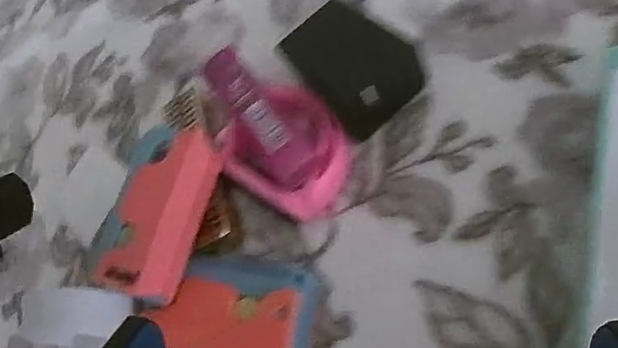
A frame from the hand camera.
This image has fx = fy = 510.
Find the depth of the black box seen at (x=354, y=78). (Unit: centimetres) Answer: Around 19.6 centimetres.
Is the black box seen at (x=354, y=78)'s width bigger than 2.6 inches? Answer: Nope.
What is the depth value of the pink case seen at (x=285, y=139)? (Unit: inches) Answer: Around 7.7 inches.
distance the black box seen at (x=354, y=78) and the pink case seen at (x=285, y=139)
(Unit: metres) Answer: Around 0.035 metres.
